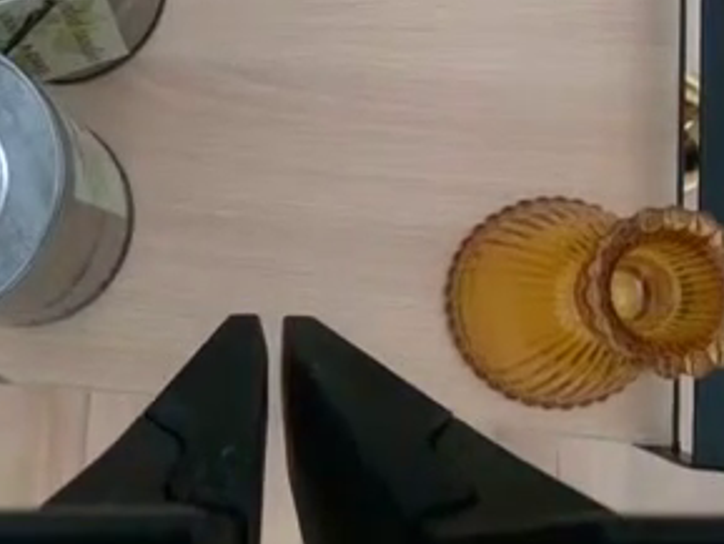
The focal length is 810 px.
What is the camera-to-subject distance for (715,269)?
0.666ft

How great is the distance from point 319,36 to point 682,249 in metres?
0.148

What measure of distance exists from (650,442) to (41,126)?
0.708 ft

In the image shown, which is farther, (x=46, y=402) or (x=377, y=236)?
(x=46, y=402)

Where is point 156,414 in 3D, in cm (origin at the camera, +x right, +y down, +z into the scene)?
(-1.9, 1.3, 7.4)

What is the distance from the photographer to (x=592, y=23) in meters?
0.301

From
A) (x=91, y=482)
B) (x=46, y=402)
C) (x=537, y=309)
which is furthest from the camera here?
(x=46, y=402)

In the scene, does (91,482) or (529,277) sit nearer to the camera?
(91,482)

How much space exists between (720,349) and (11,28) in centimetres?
19.0

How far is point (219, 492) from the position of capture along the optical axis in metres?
0.062

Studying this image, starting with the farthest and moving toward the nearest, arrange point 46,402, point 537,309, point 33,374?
1. point 46,402
2. point 33,374
3. point 537,309

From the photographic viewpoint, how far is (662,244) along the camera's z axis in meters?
0.205

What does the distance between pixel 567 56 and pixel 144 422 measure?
260 millimetres

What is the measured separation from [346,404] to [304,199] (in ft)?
0.700

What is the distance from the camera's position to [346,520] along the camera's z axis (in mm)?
79

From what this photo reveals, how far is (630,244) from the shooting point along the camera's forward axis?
0.203m

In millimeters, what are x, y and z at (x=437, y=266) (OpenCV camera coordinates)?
(24, -2, 291)

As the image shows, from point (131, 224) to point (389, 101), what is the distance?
10.2 cm

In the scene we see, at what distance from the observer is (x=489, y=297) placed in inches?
10.44

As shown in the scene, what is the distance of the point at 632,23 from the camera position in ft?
0.990

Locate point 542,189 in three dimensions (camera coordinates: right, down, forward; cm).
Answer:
(6.0, -2.9, 29.5)

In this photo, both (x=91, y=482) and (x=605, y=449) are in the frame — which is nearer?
(x=91, y=482)

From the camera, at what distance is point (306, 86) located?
29.1 cm
